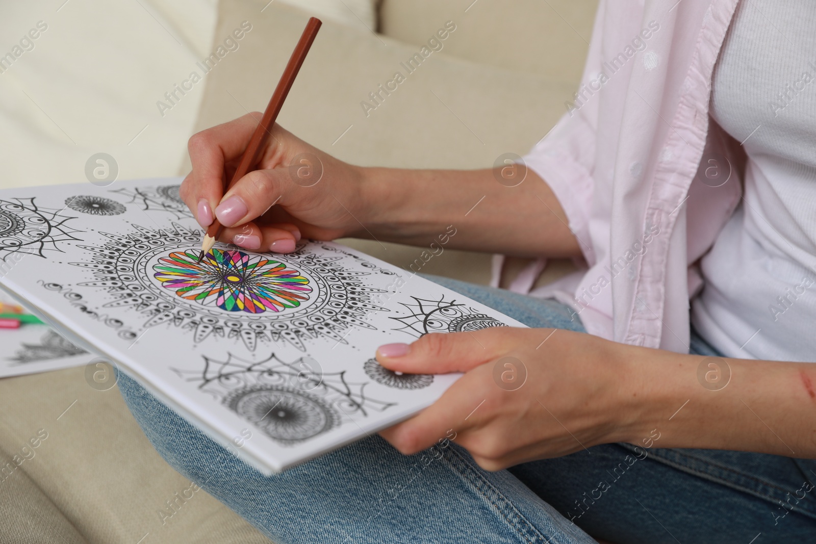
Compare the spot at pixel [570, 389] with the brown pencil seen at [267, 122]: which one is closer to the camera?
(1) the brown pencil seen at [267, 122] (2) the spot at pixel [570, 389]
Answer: (2)
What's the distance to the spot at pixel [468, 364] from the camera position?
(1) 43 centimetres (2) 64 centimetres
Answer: (1)
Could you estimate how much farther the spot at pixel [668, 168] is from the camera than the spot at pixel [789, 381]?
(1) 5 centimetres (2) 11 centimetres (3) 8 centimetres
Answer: (2)
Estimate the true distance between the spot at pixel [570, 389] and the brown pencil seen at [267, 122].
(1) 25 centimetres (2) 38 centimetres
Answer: (1)
